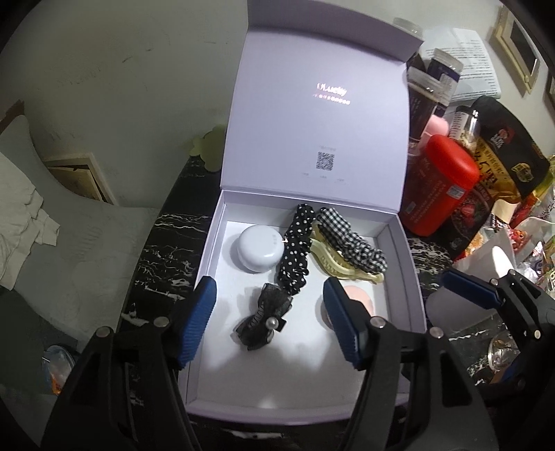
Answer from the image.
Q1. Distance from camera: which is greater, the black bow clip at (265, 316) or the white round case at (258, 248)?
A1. white round case

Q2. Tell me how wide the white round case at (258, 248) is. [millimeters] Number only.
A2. 49

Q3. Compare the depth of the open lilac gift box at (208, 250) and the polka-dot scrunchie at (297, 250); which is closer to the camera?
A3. open lilac gift box

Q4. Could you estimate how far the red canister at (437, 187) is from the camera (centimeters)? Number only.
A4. 22.7

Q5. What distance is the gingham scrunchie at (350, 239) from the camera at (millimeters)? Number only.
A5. 213

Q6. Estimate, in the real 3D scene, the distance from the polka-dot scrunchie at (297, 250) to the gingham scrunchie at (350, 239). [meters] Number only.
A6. 0.058

